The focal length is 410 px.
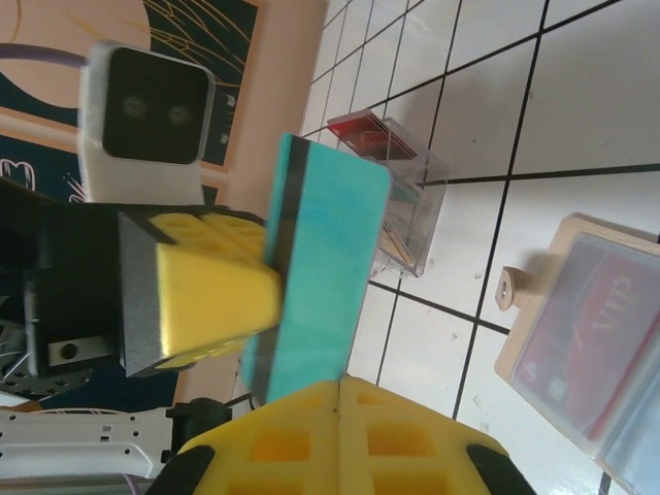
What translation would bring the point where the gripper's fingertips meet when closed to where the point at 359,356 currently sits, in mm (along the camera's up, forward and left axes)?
(-70, 315, -28)

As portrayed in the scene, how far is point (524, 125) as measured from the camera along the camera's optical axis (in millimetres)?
271

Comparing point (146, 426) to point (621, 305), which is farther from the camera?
point (146, 426)

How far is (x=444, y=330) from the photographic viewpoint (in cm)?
30.3

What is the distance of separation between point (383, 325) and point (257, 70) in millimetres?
589

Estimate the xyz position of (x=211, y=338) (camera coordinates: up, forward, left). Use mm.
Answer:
(-25, 117, 34)

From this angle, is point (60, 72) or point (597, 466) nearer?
point (597, 466)

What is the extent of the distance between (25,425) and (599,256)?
0.510 m

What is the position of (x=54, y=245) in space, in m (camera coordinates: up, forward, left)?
(0.002, 0.145, 0.099)

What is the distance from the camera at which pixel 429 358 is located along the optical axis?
1.026 ft

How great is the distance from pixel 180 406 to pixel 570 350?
425 mm

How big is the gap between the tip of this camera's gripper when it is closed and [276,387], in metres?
0.033

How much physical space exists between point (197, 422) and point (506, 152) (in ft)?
1.395

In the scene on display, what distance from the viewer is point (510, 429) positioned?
0.780 feet

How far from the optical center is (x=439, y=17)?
38.7 cm

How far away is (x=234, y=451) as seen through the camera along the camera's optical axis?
62 millimetres

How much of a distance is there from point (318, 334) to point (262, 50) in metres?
0.771

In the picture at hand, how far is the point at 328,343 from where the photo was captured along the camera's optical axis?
0.386ft

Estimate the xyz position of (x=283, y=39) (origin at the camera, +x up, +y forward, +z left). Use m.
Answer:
(0.405, 0.774, 0.089)

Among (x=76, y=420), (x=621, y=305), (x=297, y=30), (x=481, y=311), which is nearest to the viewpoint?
(x=621, y=305)

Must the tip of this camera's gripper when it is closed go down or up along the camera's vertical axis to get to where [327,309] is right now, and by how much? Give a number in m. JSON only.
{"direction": "up", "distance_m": 0.018}

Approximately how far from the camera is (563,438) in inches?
8.21

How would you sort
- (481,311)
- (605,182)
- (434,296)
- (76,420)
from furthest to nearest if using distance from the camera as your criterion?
(76,420)
(434,296)
(481,311)
(605,182)

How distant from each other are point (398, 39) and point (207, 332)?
44.2cm

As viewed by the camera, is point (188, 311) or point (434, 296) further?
point (434, 296)

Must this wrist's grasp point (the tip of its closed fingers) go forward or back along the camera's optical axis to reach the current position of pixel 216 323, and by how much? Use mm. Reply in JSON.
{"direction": "forward", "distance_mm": 24}

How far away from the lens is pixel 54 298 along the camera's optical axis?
148 millimetres
